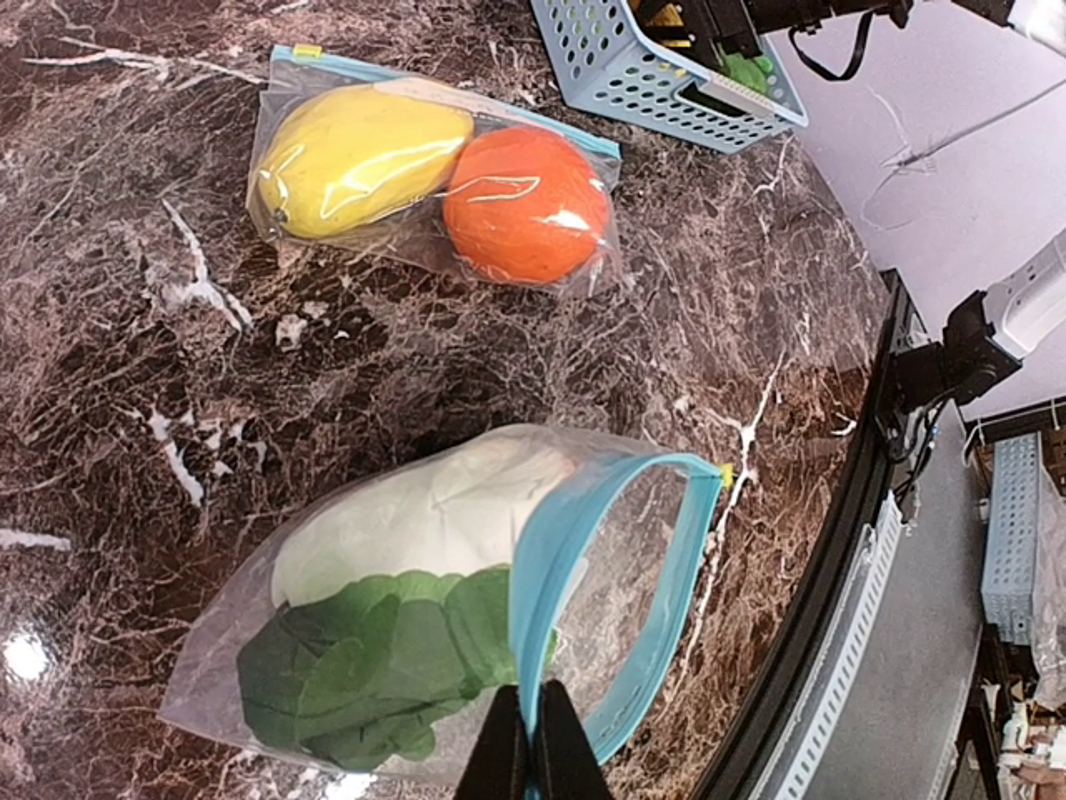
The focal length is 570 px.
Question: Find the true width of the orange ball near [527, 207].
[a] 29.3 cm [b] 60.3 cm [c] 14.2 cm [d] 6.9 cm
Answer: d

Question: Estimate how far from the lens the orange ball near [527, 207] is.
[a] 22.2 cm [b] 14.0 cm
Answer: a

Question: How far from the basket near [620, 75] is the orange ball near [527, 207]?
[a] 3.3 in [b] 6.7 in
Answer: b

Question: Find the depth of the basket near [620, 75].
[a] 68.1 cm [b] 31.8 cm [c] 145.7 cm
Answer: b

